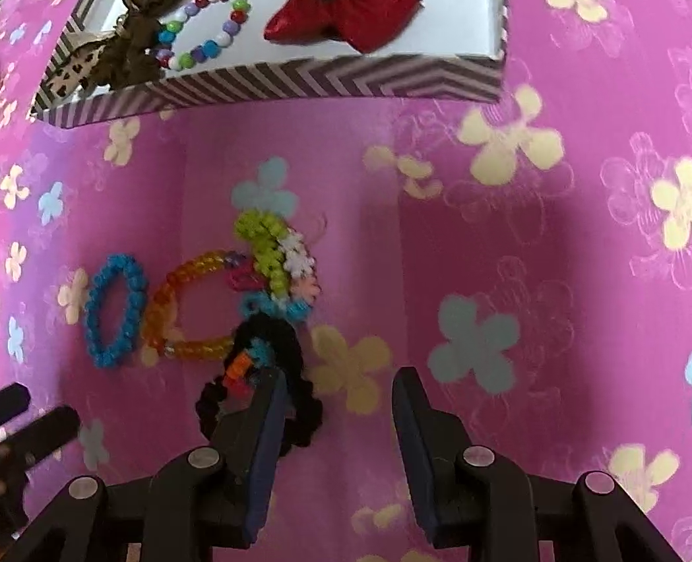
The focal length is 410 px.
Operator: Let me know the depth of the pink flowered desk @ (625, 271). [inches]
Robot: 5.4 in
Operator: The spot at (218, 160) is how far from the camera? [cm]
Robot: 20.3 cm
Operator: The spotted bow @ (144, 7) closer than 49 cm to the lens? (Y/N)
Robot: Y
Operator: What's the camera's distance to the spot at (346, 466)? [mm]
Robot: 165 mm
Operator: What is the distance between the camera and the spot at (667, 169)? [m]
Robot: 0.132 m
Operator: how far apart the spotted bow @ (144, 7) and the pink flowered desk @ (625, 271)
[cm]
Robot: 33.1 cm
